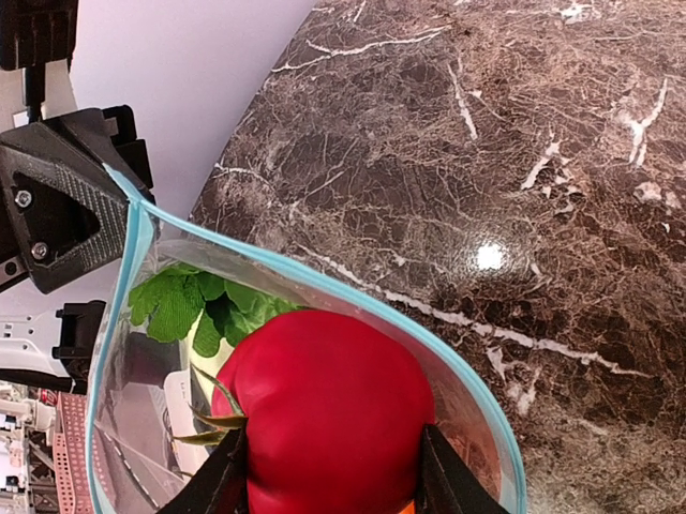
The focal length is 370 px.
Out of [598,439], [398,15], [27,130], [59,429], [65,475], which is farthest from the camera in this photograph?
[59,429]

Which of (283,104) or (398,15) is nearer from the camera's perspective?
(398,15)

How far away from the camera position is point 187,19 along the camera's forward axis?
41.9cm

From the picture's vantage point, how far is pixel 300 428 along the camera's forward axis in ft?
0.247

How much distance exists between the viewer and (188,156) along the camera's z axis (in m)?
0.510

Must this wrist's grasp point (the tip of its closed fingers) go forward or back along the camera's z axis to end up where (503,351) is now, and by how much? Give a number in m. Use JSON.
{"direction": "forward", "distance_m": 0.092}

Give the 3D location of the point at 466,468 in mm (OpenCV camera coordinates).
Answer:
(29, 46, 68)

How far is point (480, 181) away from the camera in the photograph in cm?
22.4

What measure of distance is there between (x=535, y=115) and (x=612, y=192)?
76 mm

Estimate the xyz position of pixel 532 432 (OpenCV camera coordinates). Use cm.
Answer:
(10.6, 9.3, 16.1)

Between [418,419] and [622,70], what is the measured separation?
0.813 feet

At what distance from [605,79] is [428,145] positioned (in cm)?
14.1

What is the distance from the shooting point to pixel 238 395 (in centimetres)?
8.9

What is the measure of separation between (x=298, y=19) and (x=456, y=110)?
0.370 m

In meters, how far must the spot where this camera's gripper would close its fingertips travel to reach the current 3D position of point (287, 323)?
0.036

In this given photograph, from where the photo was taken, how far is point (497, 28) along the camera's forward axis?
0.791ft

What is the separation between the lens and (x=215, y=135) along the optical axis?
51.4 centimetres

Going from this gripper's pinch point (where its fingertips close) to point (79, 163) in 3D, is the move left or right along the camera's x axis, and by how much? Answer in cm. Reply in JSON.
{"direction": "left", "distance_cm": 7.6}

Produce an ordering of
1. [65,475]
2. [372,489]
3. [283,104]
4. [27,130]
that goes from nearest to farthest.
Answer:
[372,489], [27,130], [283,104], [65,475]

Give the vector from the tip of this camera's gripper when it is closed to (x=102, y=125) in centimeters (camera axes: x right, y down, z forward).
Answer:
(-8.6, -10.1, 1.9)

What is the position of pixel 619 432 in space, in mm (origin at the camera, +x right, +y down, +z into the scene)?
(142, 87, 130)

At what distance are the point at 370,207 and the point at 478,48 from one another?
16.2 centimetres

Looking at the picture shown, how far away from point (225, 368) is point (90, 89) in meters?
0.496

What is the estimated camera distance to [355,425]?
0.254ft

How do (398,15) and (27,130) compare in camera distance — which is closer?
(27,130)

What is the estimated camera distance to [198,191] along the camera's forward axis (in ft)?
1.781

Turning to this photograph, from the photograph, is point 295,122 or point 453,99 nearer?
point 453,99
